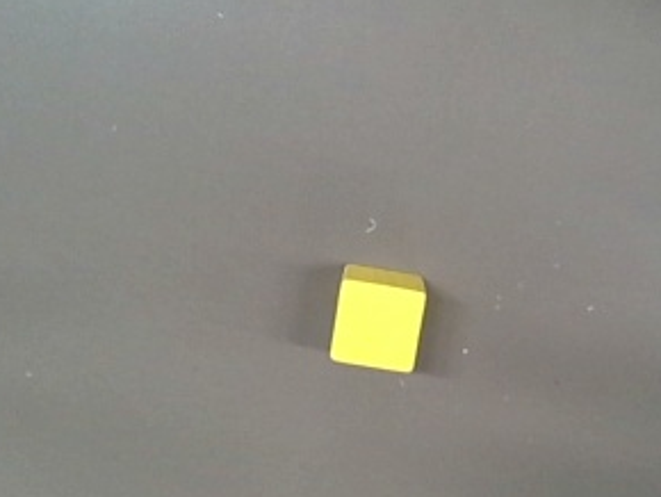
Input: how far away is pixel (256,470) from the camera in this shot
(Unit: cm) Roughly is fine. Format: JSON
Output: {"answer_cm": 59}
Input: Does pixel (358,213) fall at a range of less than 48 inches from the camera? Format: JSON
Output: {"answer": true}
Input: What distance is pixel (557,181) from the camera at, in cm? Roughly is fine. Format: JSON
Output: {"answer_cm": 54}
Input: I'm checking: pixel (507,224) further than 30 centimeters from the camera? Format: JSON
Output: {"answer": true}
